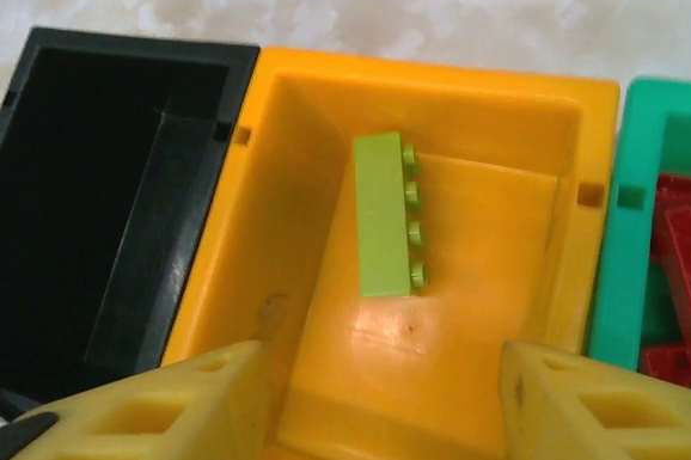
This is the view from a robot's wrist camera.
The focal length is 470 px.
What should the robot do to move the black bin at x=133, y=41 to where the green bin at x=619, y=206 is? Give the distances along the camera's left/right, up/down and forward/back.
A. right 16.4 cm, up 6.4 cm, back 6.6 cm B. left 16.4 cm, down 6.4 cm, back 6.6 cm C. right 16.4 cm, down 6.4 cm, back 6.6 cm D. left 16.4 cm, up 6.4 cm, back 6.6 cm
C
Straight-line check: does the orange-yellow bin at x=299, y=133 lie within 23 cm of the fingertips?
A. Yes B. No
A
